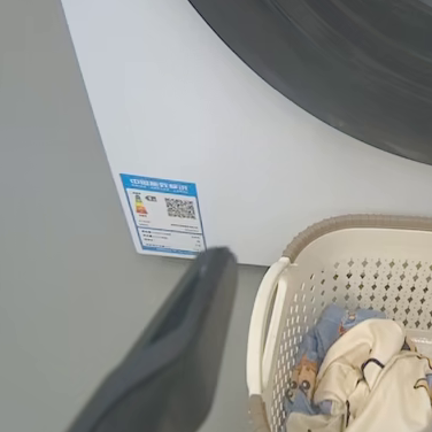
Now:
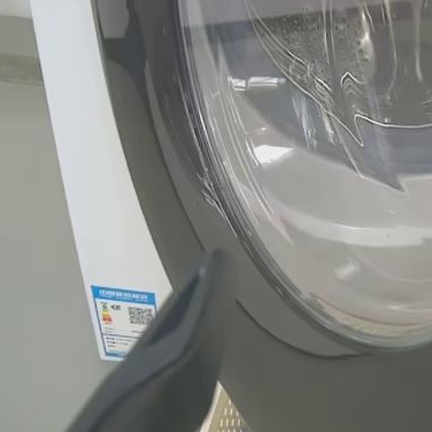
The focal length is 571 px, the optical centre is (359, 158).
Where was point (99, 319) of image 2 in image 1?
[132, 211]
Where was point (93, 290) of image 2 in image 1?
[123, 178]
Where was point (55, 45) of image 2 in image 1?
out of view
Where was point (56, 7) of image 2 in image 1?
out of view
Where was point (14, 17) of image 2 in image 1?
out of view
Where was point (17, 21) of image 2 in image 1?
out of view
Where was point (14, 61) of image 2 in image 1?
out of view
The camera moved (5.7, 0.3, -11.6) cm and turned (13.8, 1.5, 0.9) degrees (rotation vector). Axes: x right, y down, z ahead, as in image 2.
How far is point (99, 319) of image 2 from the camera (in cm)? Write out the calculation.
Match in image 1: (132, 211)
Lens distortion: small
Without the rotation = (132, 211) rotated by (-13.8, -1.5, -0.9) degrees = (103, 361)
Parallax in y = 361 − 319 = 42 px
Pixels from centre = 361 − 158 = 203 px
Depth = (focal length × move down − pixels from centre × move ahead) / parallax = (571 × 0.3 − 203 × (-11.6)) / 42 = (171.3 − (-2354.8)) / 42 = 2526.1 / 42 = 60.1 cm
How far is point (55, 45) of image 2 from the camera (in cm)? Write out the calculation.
Match in image 1: out of view, so can't triangulate
Estimated depth ≈ 46.0 cm
